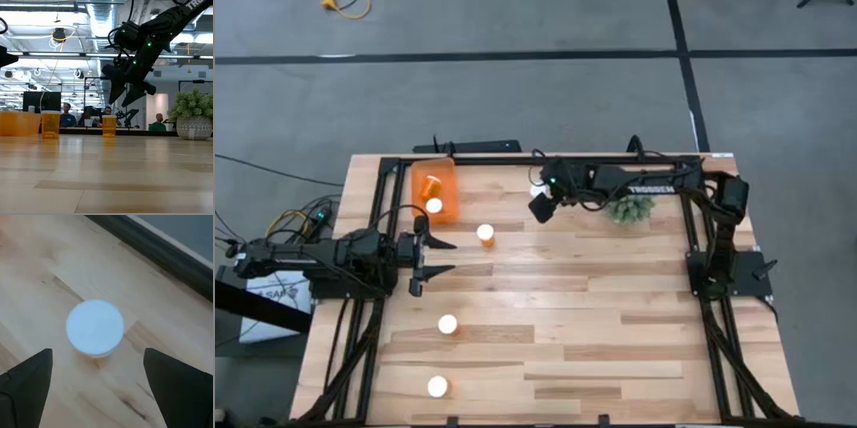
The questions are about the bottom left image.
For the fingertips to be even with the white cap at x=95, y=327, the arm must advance 42 mm.
